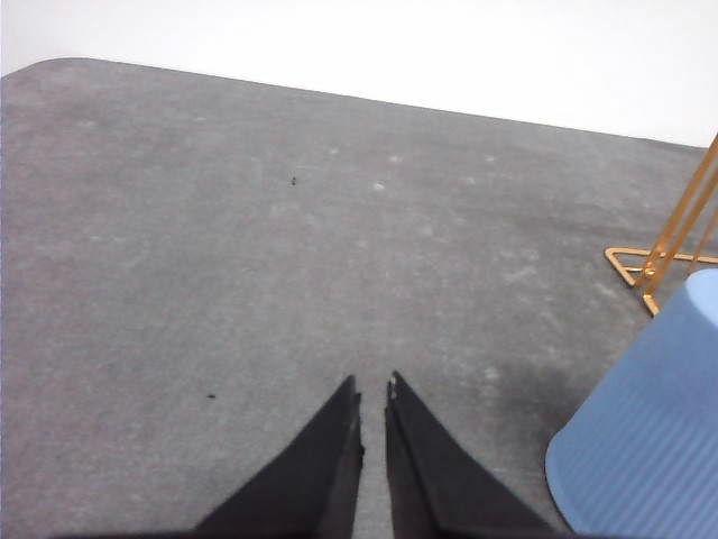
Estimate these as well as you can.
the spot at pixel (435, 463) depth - 3.4 inches
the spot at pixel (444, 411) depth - 10.3 inches
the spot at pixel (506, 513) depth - 2.8 inches
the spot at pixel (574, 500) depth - 8.7 inches
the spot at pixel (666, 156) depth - 26.5 inches
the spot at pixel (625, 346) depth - 13.0 inches
